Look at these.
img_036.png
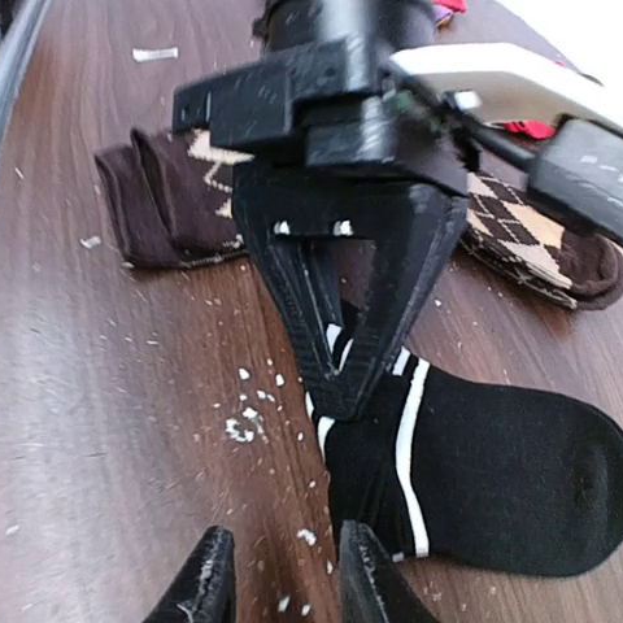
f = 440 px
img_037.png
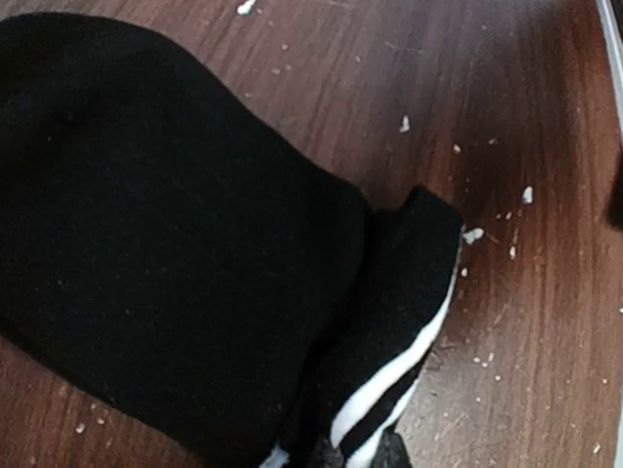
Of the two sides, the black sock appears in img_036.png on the right.
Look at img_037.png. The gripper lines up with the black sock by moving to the left.
